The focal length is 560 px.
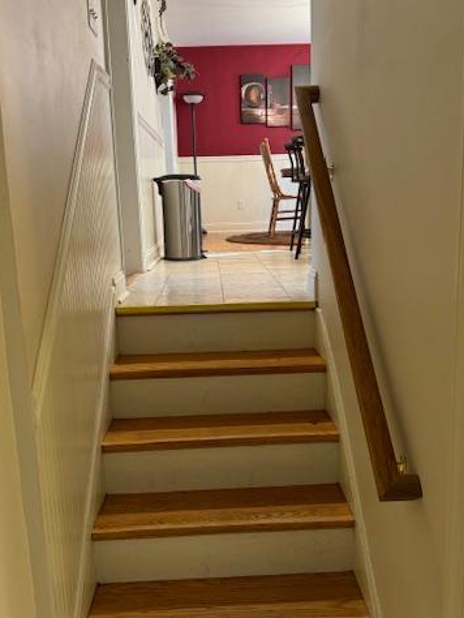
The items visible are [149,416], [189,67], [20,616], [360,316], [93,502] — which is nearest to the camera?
[20,616]

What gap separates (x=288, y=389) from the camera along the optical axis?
2.25 metres

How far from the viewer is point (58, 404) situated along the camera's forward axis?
1.47m

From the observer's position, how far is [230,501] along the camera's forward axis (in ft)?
6.42

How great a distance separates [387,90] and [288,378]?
1232mm

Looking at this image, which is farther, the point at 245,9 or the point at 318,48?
the point at 245,9

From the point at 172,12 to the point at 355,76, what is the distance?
5.27 meters

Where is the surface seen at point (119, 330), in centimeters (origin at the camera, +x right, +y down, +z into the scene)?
(-49, 9, 242)

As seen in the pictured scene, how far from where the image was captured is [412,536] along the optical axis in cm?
130

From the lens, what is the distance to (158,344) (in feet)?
8.02

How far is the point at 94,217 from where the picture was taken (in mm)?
2136

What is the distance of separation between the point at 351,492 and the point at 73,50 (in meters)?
1.76

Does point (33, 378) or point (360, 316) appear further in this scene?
point (360, 316)

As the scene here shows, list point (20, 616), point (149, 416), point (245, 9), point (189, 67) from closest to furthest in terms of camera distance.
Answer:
1. point (20, 616)
2. point (149, 416)
3. point (189, 67)
4. point (245, 9)

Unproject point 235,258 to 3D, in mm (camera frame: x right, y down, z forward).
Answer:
(26, -403, 4446)

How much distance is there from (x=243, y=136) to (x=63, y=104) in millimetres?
6458

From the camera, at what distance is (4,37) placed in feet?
3.81

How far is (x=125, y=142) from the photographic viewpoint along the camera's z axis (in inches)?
136

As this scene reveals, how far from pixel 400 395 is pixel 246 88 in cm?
719

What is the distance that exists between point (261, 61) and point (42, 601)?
299 inches

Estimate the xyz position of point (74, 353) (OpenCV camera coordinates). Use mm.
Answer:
(-476, 136, 1685)

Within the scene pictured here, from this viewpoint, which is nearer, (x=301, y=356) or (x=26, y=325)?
(x=26, y=325)

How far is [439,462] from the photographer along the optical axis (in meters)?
1.10
